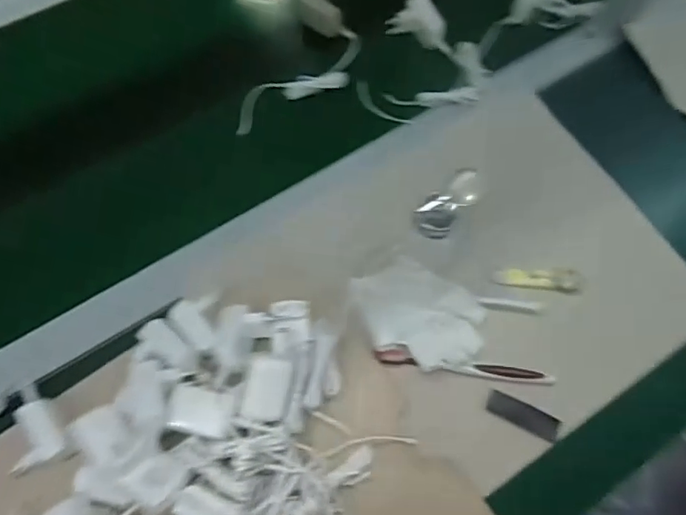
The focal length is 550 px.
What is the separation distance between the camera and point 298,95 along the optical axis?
2.286 feet

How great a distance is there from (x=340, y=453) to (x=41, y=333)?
33.2cm

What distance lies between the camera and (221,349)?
1.719ft

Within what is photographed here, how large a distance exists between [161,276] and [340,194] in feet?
0.784

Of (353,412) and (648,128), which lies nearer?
(353,412)

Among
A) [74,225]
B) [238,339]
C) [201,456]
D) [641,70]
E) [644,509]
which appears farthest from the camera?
[644,509]

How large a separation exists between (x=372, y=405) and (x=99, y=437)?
24.9cm

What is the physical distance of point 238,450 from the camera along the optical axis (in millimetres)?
461

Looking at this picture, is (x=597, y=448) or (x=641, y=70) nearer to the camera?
(x=597, y=448)

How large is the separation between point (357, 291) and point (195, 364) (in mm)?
175

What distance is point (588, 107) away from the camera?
71.0 cm

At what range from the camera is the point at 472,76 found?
696mm

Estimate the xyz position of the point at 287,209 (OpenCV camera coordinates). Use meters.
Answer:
(-0.069, -0.060, 0.688)

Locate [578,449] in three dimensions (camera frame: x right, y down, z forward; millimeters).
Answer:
(233, 190, 541)

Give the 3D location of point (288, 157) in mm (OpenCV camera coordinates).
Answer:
(-71, -131, 719)

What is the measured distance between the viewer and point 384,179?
0.715 meters

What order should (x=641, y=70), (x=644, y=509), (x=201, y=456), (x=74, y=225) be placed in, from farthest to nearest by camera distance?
(x=644, y=509) > (x=74, y=225) > (x=641, y=70) > (x=201, y=456)

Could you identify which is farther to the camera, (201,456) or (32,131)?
(32,131)

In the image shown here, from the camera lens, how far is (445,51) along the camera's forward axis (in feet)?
2.344

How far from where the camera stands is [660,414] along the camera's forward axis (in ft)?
1.787

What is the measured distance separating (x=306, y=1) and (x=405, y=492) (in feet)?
2.015

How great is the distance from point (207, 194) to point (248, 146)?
0.080m

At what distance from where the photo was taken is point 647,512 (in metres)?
0.908
